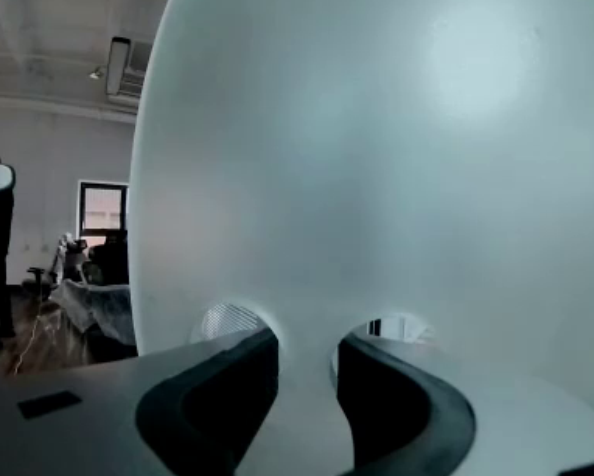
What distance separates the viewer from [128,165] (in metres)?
3.646

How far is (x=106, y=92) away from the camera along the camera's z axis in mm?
2304

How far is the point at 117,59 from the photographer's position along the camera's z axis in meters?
1.779

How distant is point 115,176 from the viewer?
3.515m

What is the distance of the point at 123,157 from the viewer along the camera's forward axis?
356.4 cm

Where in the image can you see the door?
(471, 80)

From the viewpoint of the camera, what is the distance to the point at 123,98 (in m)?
2.847

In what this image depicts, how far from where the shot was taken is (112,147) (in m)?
3.400
